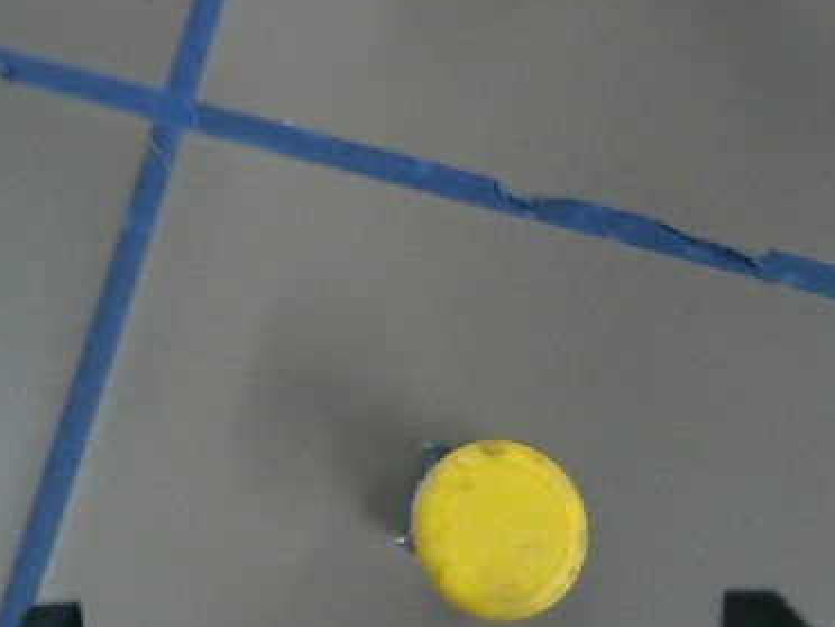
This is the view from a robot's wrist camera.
Is the yellow cap left or right of the gripper, and by how much (cm)? A rough figure will do. Number only. Count right as positive. 3
The yellow cap is how far from the camera (cm)? A rough figure will do. Number only. 23
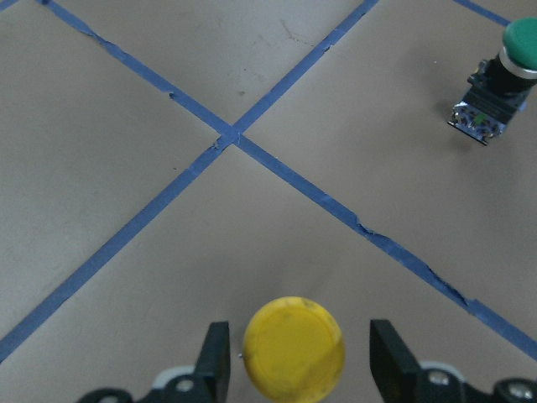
The yellow cap is how far from the camera (cm)? A rough figure will do. Number only. 14
